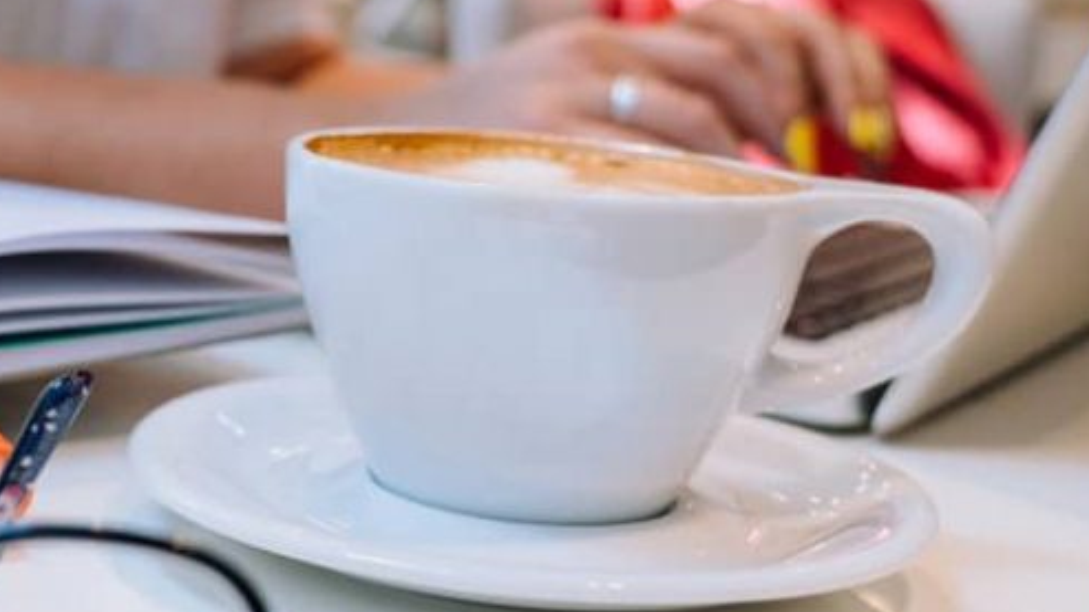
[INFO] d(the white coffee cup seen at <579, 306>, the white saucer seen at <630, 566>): 43mm
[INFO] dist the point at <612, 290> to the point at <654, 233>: 12mm
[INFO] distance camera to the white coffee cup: 447mm
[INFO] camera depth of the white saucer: 450mm
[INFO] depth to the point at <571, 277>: 446mm
